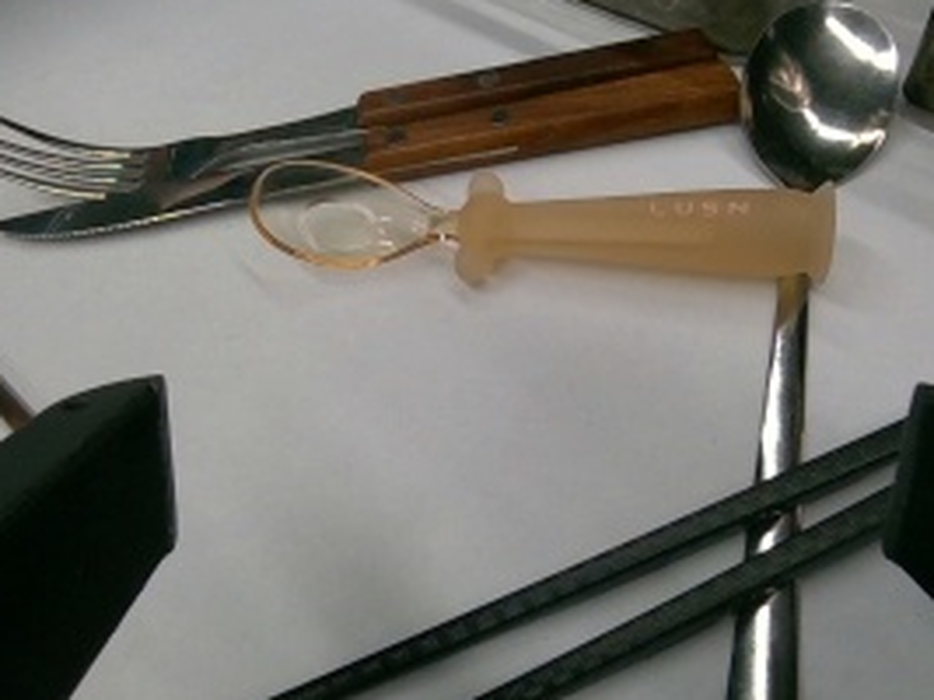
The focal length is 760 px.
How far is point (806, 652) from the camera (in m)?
0.118
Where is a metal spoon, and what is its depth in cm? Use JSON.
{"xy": [820, 96], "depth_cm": 17.6}
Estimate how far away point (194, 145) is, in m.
0.218
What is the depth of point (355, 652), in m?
0.126
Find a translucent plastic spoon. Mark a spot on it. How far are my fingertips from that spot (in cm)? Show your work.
Where the fingertips would meet: at (510, 391), depth ≈ 11.2 cm
Translucent plastic spoon: at (330, 211), depth ≈ 19.5 cm
Forward = object depth − fingertip depth = 19.5 − 11.2 = 8.3 cm
Right of the fingertips ≈ -4.0 cm
Down from the fingertips ≈ -4.1 cm
Straight-line distance = √(forward² + right² + down²) = √(8.3² + (-4.0)² + (-4.1)²) = 10.1 cm
